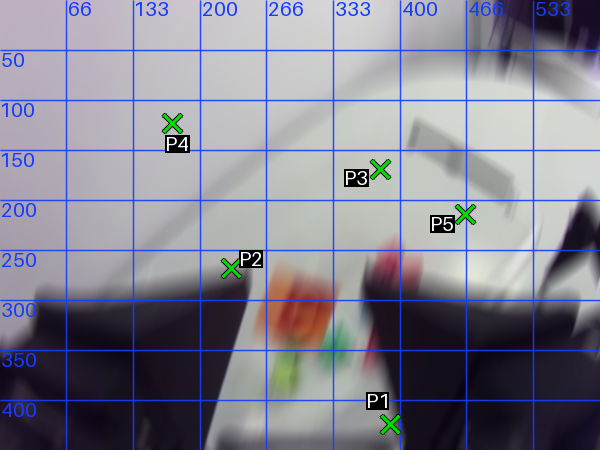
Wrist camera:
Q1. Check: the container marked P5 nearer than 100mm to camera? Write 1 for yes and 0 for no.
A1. 0

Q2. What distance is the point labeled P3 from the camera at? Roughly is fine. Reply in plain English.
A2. From the viewpoint of this photo, the point labeled P3 is 280mm away.

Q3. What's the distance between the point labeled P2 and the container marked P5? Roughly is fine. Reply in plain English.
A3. The distance of the point labeled P2 from the container marked P5 is about 217mm.

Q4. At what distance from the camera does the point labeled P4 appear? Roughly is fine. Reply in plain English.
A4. The camera is separated from the point labeled P4 by 423mm.

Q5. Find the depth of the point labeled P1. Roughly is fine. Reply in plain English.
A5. The estimated depth of the point labeled P1 from the camera is 239mm.

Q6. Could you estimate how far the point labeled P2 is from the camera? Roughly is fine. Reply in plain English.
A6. The image puts the point labeled P2 at a depth of 261mm.

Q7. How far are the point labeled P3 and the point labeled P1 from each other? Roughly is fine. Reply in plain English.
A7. The 3D distance between the point labeled P3 and the point labeled P1 comes to 277mm.

